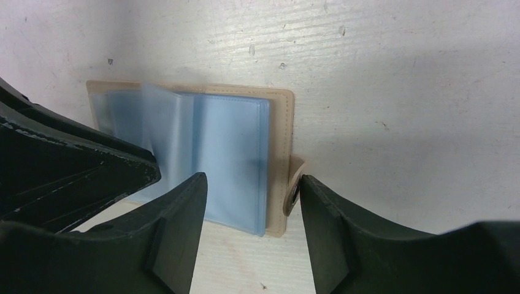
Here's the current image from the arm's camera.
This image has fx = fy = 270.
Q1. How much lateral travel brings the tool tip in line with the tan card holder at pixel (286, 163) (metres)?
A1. Roughly 0.022 m to the right.

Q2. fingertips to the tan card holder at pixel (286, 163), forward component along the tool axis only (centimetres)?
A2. That'd be 2.3 cm.

